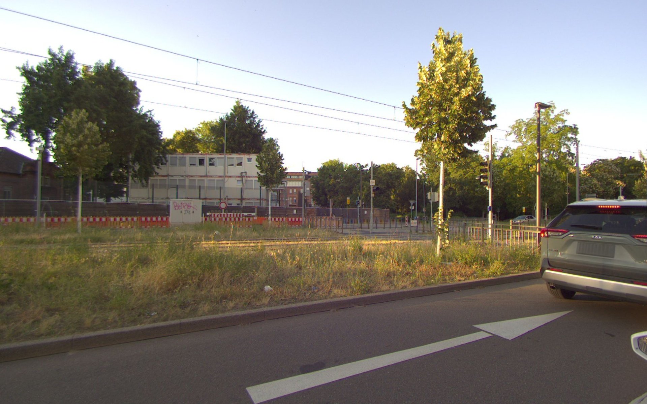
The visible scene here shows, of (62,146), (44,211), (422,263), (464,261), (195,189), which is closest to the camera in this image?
(422,263)

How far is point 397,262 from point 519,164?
6472 centimetres

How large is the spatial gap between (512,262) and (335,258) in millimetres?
4506

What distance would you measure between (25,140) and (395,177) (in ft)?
151

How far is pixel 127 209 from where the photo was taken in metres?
30.8

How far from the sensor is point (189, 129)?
6494cm

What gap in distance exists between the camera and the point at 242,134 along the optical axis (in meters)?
57.0

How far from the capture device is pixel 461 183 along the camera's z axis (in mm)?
62337

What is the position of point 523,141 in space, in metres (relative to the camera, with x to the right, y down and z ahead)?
(37.77, -11.61, 63.54)

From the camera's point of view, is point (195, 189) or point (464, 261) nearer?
point (464, 261)

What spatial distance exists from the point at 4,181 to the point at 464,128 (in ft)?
200

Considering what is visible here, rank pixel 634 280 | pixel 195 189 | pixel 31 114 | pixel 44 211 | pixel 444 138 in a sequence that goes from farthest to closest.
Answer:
pixel 195 189, pixel 31 114, pixel 44 211, pixel 444 138, pixel 634 280

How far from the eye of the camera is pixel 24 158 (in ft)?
170

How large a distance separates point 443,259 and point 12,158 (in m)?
65.1

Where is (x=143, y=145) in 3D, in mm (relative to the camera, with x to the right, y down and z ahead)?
(-18768, -5850, 34047)

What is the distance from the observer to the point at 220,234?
16.5m

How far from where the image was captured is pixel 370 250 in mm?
9487

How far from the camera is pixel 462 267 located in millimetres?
7124

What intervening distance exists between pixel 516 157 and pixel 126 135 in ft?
210

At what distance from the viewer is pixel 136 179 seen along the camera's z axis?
121 ft

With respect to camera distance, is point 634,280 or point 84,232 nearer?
point 634,280

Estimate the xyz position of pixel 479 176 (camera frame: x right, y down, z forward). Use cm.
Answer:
(670, -116, 1450)
